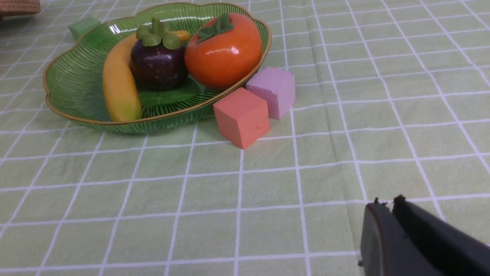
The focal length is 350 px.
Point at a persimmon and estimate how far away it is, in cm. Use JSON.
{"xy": [223, 50], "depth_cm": 31.8}
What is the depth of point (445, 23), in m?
0.42
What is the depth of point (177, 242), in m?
0.25
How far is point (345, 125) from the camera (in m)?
0.32
